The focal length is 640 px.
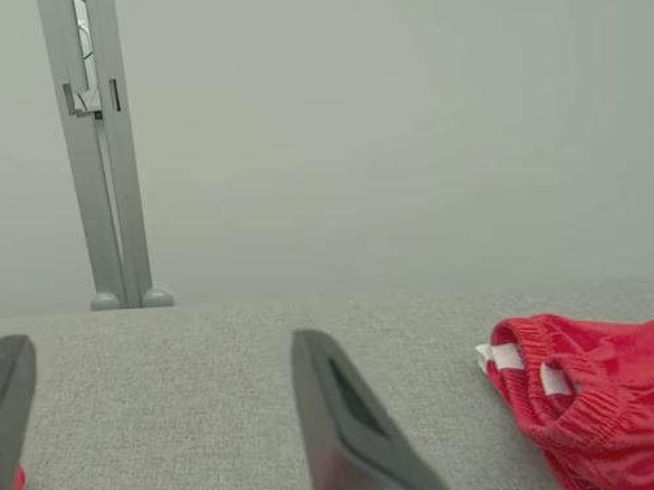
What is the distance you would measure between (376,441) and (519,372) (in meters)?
0.320

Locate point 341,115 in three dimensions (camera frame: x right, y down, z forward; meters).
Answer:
(0.011, -0.139, 0.740)

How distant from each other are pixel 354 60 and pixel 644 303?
14.18 inches

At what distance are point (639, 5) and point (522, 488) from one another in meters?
0.572

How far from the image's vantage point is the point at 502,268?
2.742 ft

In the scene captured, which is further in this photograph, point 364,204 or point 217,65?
point 364,204

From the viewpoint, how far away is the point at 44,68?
675mm

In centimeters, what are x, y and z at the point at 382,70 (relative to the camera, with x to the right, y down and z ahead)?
(5.2, -17.9, 72.8)

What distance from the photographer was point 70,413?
35.5 centimetres

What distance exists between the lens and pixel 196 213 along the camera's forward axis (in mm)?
764

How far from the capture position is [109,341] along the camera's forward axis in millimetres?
442

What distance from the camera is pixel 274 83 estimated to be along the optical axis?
717mm

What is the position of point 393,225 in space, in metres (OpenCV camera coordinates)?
(0.071, -0.021, 0.798)

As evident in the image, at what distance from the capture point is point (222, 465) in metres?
0.323

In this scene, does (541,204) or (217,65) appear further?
(541,204)

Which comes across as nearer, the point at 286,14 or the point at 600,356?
the point at 600,356

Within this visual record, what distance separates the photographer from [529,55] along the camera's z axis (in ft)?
2.437

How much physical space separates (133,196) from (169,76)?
146 millimetres

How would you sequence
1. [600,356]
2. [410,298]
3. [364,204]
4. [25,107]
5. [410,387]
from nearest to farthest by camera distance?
1. [600,356]
2. [410,387]
3. [410,298]
4. [25,107]
5. [364,204]

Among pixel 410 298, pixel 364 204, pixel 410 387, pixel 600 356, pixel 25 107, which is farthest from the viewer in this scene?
pixel 364 204

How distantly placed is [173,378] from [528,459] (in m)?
0.197

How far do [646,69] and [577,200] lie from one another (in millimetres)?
143

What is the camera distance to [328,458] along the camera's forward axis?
8.9cm
